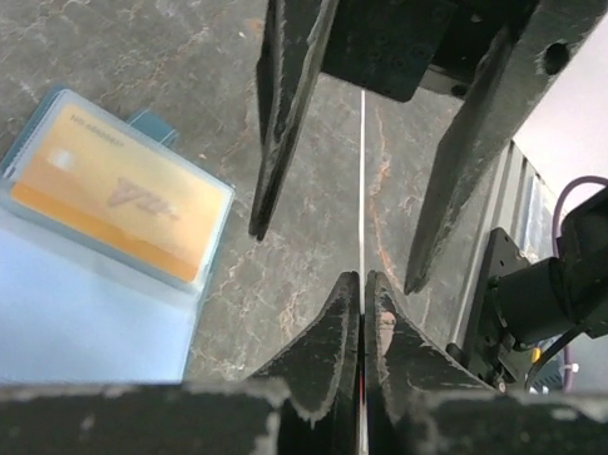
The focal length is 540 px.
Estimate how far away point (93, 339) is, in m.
0.213
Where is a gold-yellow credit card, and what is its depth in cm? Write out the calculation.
Location: (98, 181)
Edge pixels: (36, 148), (213, 237)
Apparent size = √((213 − 36)² + (237 − 148)²) = 198 px
Physical size ≈ 8.6 cm
Distance = focal length × physical size ÷ apparent size = 540 × 8.6 ÷ 198 = 23.5 cm
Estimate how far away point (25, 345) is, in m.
0.194
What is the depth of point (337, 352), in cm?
9.0
